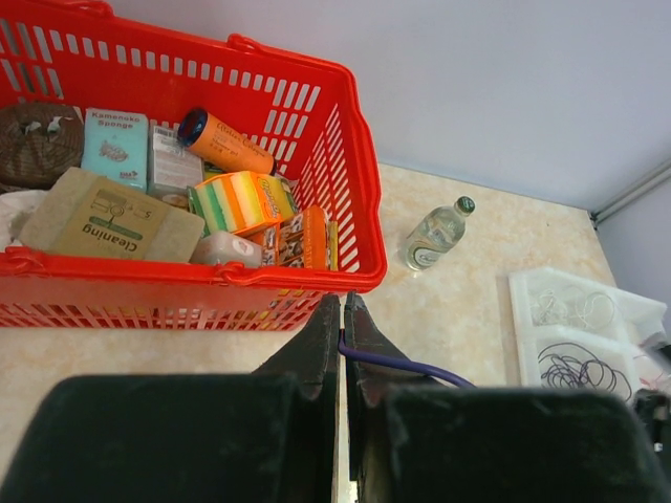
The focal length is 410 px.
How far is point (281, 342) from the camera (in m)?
0.576
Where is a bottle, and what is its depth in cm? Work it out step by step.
Pixel: (441, 230)
Edge pixels: (424, 217), (453, 246)
Size in pixels = √((453 - 424)² + (246 - 217)²) = 41 px
Actual size ≈ 6.4 cm
Distance from the camera = focal length × actual size / size in pixels = 410 × 6.4 / 41 = 64.0 cm
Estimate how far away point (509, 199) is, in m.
0.905
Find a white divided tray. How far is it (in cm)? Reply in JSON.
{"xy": [550, 298], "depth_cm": 76.7}
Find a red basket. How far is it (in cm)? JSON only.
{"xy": [68, 52], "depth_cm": 46.5}
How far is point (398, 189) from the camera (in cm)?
80.6
